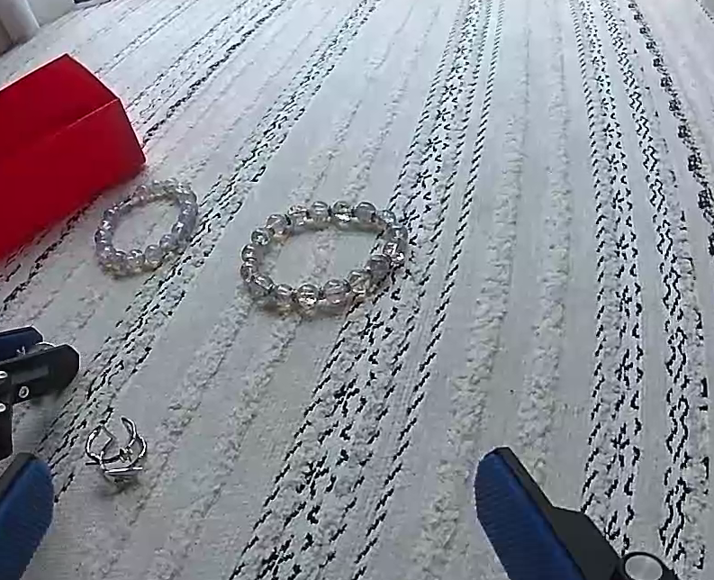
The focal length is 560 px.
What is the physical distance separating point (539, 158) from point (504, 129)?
35 mm

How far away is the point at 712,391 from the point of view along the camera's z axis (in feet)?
0.596

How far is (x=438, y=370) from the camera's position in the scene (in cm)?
20.8

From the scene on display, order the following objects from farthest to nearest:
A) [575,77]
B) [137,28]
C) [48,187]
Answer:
1. [137,28]
2. [575,77]
3. [48,187]

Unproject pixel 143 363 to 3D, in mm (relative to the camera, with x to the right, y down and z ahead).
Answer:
(-92, 32, 228)

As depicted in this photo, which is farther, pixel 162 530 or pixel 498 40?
pixel 498 40

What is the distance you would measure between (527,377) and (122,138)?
0.883 ft

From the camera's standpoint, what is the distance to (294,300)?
23.8 cm

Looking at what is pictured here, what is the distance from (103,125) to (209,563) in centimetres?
25.8

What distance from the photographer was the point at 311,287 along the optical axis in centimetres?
23.5

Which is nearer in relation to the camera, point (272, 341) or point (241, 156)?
point (272, 341)

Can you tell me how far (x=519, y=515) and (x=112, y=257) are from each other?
24.2 centimetres

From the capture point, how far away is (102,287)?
0.868 ft

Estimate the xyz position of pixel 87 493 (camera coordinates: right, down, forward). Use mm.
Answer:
(-102, 80, 186)

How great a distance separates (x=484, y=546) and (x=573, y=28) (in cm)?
40.9

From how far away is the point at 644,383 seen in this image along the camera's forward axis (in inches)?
7.49

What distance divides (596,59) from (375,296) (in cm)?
27.6

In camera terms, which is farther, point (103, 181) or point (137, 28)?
point (137, 28)

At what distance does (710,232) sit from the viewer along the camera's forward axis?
0.235 m

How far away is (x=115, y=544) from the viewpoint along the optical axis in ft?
0.558

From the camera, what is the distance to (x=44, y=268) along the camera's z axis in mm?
283

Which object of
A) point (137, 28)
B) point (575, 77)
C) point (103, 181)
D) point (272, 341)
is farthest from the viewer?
point (137, 28)

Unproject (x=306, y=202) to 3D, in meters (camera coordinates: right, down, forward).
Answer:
(-0.026, -0.046, 0.286)
